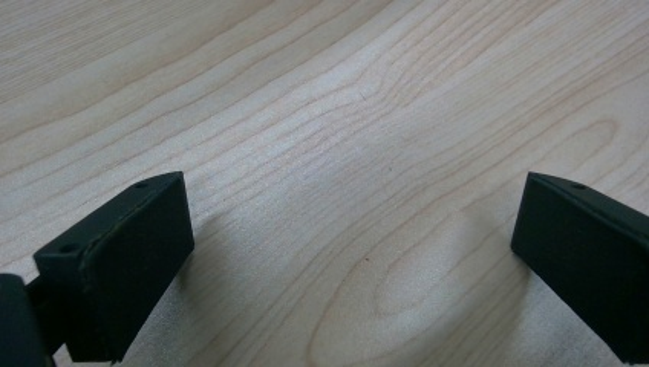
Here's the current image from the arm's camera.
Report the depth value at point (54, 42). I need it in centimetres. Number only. 13.6
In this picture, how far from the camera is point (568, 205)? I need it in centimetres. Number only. 7.1
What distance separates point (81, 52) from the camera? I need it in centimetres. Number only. 13.3
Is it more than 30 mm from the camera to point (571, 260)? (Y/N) Y
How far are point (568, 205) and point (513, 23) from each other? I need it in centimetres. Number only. 10.5
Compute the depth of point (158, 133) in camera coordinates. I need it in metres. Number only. 0.117
